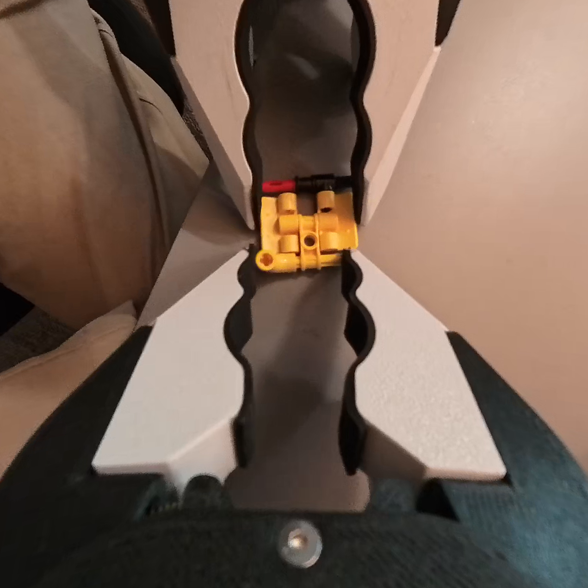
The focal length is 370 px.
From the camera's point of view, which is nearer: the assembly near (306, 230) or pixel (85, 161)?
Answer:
assembly near (306, 230)
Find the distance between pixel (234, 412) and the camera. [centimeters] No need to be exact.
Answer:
7
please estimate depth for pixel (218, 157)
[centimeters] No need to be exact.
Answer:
13
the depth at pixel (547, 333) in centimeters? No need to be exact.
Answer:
15
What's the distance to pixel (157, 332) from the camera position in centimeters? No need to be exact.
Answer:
9
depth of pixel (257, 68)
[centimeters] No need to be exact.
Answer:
16
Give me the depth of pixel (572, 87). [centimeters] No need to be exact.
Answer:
16
